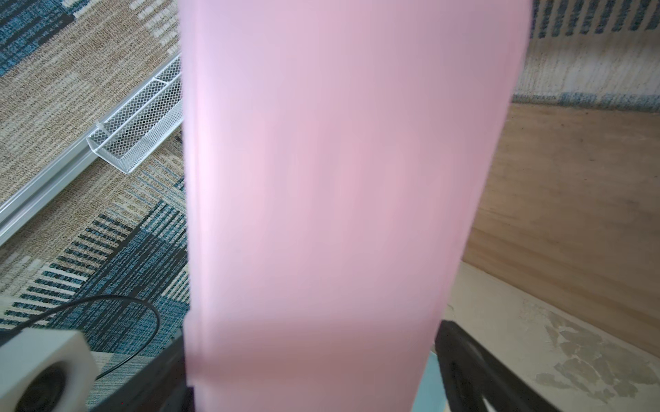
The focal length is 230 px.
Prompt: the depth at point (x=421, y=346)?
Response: 82 mm

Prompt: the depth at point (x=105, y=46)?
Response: 367 mm

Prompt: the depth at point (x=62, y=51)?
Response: 339 mm

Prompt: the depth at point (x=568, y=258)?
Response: 188 mm

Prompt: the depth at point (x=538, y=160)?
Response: 236 mm

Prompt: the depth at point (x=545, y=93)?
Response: 407 mm

